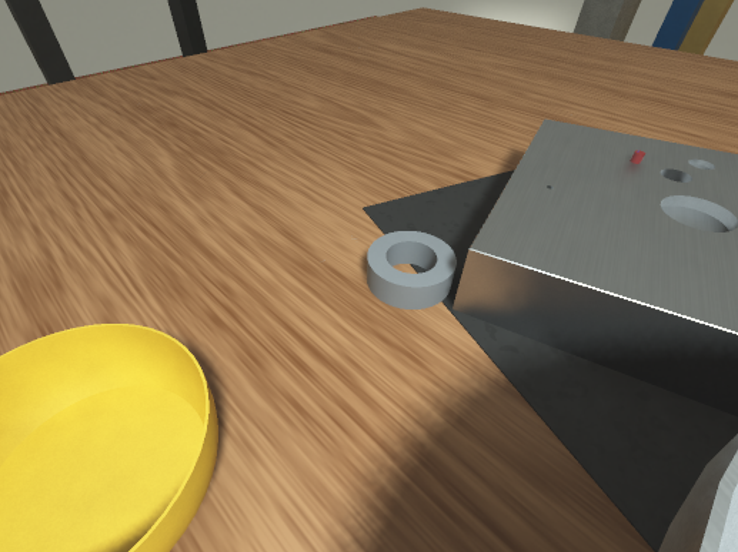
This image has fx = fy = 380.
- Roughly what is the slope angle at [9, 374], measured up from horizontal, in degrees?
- ~87°
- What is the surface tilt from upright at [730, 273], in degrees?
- ~90°
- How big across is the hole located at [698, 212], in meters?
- ~0.04 meters
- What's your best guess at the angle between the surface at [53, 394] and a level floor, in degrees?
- ~66°
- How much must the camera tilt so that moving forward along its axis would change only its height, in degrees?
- ~48°
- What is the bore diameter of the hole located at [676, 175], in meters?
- ~0.02 meters
